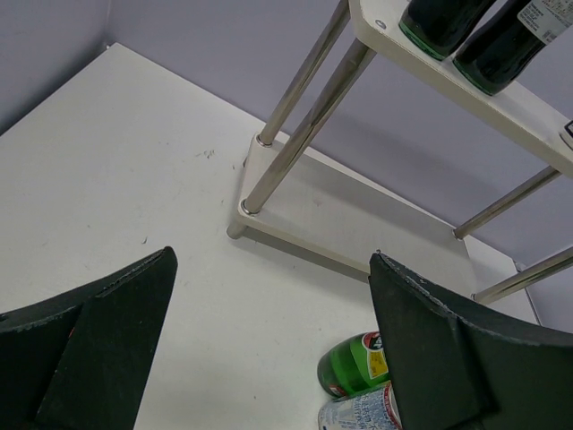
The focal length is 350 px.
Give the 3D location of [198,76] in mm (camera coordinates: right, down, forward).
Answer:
(-176, -285, 707)

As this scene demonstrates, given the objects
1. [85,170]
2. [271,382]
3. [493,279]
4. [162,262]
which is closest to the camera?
[162,262]

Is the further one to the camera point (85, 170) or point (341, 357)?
point (85, 170)

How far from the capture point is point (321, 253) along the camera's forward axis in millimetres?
538

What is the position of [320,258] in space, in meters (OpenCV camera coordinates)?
(0.060, 0.070, 0.603)

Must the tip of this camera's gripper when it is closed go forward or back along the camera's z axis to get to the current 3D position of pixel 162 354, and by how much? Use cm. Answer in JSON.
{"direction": "forward", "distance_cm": 24.8}

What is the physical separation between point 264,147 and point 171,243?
0.23 m

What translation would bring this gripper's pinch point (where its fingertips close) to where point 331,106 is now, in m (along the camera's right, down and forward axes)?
(0.055, -0.136, 0.222)

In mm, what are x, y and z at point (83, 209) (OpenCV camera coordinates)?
(-262, -11, 452)

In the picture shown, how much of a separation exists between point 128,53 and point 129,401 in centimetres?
72.3

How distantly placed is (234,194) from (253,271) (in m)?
0.14

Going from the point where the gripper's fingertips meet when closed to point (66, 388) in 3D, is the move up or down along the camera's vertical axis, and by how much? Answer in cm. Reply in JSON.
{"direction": "down", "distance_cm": 2.0}

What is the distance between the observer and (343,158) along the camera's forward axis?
0.81 metres

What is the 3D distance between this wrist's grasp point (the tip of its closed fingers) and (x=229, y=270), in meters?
0.37

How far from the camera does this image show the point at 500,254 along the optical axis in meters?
0.95

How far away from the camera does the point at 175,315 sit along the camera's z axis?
0.43m

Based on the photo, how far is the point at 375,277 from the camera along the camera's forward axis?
0.14m

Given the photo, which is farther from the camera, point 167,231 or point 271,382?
point 167,231

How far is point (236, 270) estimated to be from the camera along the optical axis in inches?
20.15

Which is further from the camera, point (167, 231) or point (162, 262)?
point (167, 231)

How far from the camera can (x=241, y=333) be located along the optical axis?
18.03 inches

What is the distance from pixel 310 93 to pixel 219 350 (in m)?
0.50

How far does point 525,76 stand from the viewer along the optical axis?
2.025 ft

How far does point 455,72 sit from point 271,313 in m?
0.37

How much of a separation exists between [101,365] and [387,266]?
9.4 centimetres

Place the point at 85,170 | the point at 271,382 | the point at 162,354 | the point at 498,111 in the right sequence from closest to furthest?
the point at 498,111
the point at 162,354
the point at 271,382
the point at 85,170

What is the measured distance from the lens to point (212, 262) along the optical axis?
500 millimetres
